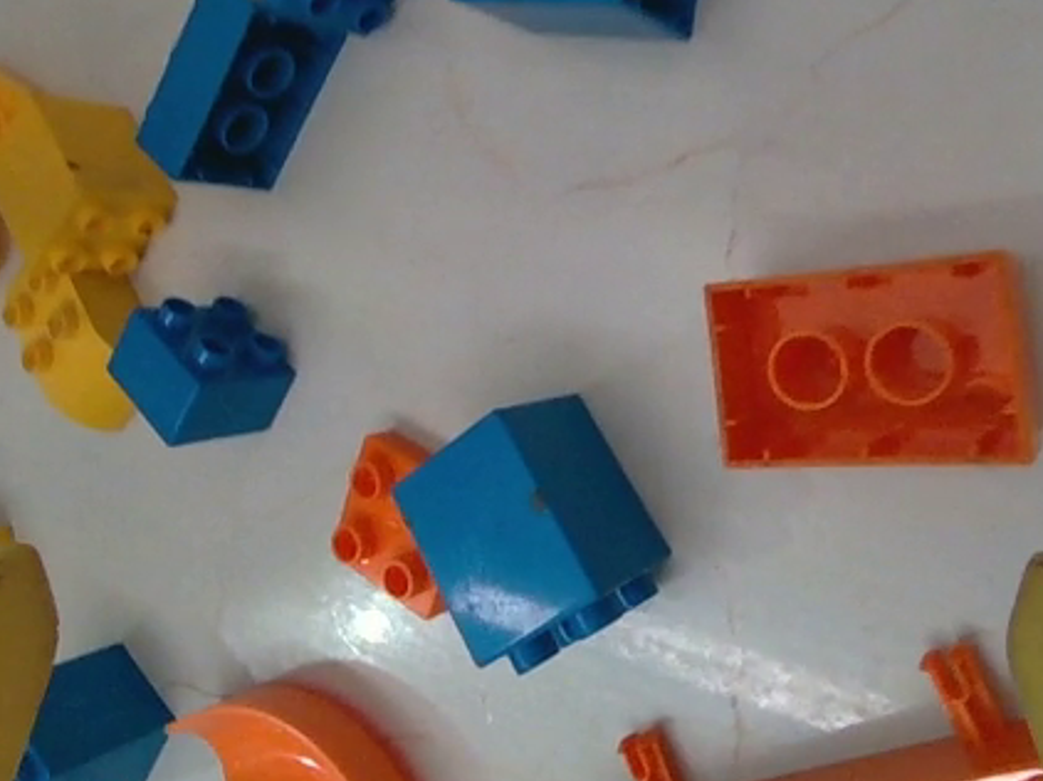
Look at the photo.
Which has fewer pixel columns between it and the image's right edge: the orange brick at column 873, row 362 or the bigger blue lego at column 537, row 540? the orange brick
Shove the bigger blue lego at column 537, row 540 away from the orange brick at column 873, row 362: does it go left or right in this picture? left
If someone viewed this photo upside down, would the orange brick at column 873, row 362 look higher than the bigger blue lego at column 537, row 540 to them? no
